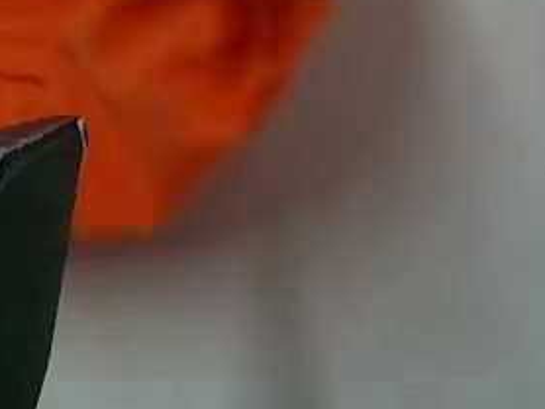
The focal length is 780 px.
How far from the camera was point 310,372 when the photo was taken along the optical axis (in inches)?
6.77

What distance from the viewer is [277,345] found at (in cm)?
17.6

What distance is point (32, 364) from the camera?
0.08 meters

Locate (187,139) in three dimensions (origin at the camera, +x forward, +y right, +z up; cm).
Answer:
(15.5, -1.7, 1.3)

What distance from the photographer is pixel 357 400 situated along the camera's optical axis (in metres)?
0.17

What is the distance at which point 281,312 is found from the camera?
0.586 ft

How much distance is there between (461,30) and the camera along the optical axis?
0.21m

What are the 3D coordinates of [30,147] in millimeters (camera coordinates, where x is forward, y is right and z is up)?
(80, -25, 6)

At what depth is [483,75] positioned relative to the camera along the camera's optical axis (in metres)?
0.20

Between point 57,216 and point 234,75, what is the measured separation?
8.4cm

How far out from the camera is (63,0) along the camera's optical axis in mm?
207

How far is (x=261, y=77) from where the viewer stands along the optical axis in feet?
0.55

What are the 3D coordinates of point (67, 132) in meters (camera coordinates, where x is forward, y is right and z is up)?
(0.095, -0.025, 0.009)
